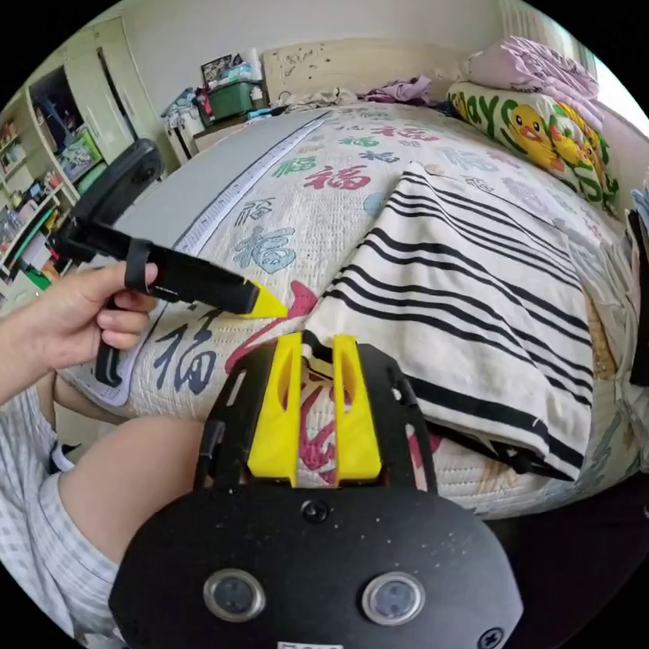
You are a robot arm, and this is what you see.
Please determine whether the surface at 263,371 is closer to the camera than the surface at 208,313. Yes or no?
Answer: yes
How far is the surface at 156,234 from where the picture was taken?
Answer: 31.6cm
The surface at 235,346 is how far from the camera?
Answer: 19.1cm
